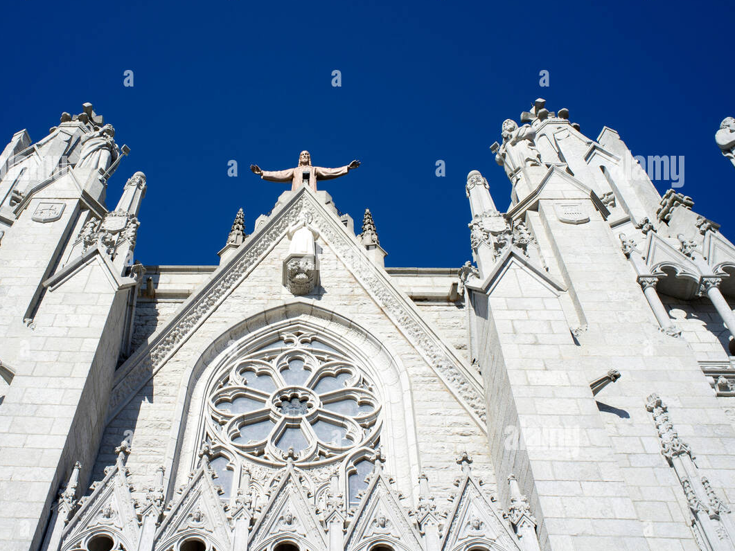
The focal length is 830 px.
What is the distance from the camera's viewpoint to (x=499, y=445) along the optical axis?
10.7 m

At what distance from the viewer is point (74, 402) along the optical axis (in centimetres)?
953

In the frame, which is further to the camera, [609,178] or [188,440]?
[609,178]

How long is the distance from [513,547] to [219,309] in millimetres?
7166

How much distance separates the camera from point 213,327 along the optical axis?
1369 cm

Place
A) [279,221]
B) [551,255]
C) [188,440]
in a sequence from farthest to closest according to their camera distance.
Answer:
[279,221]
[551,255]
[188,440]

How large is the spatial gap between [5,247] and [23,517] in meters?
6.48

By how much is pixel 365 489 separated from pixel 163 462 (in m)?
2.73

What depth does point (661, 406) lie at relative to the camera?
10.3 metres

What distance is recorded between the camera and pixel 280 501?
9073 millimetres

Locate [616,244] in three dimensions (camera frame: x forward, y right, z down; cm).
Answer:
(1467, 434, -55)

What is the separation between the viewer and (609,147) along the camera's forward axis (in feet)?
67.2

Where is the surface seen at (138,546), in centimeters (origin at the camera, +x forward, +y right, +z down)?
(843, -236, 279)

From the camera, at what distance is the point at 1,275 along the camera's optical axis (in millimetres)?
12603

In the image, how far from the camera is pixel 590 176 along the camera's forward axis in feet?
59.1

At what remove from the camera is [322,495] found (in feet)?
31.3

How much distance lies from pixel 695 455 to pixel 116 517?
662 cm

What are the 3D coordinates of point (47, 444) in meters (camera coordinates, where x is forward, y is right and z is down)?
(8.95, -3.50, 1.85)

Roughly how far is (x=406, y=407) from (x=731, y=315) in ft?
17.0

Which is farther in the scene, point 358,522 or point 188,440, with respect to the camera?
point 188,440

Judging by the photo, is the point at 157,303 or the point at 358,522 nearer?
the point at 358,522

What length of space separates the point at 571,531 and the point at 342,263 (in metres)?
8.20

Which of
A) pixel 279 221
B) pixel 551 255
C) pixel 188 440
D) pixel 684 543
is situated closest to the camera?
pixel 684 543
